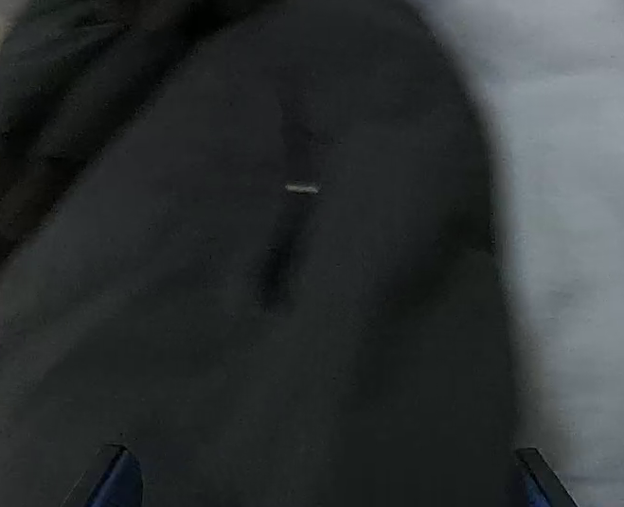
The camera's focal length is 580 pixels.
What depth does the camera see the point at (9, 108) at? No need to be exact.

37 centimetres

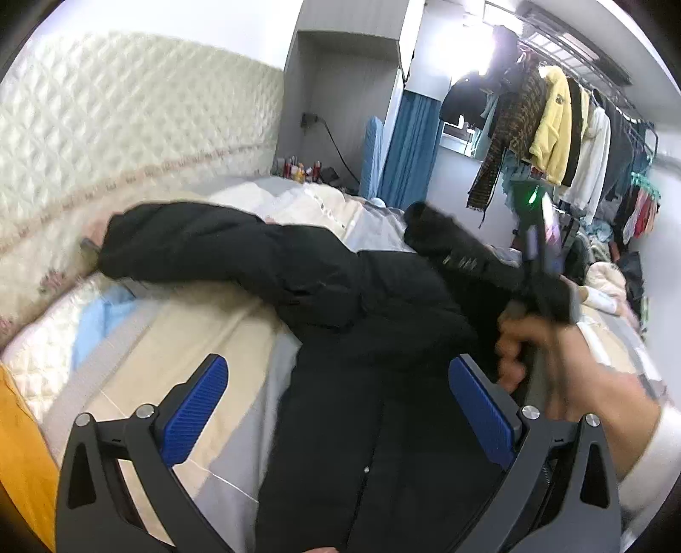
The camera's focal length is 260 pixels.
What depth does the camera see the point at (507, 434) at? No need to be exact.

6 centimetres

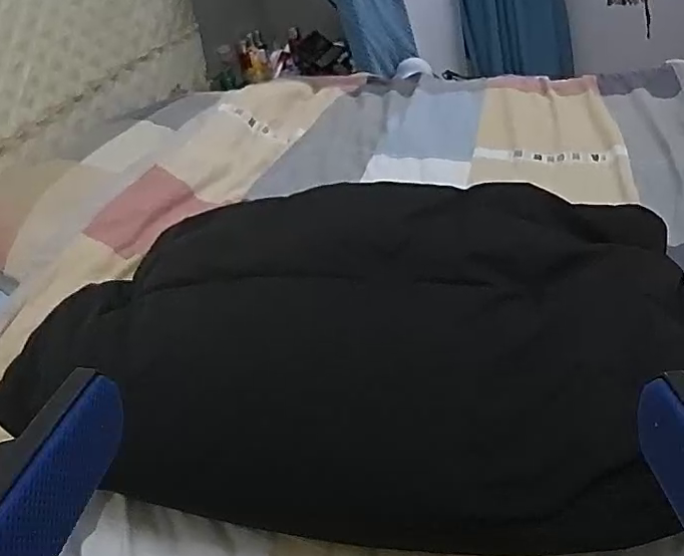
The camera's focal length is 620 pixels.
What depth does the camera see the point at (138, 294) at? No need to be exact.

48 centimetres

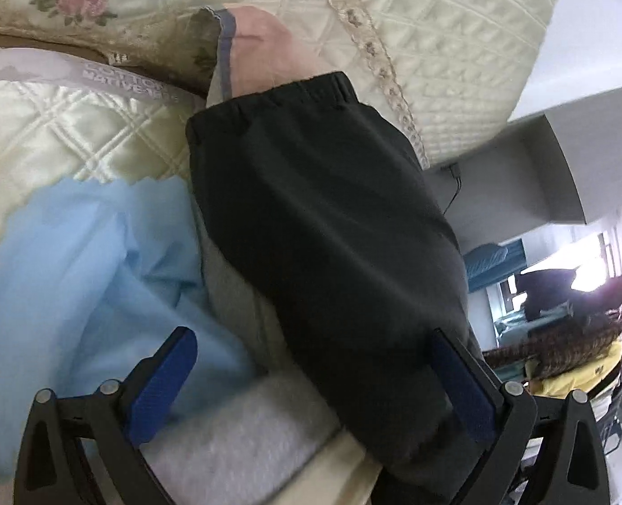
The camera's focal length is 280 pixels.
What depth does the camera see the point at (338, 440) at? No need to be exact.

14 centimetres

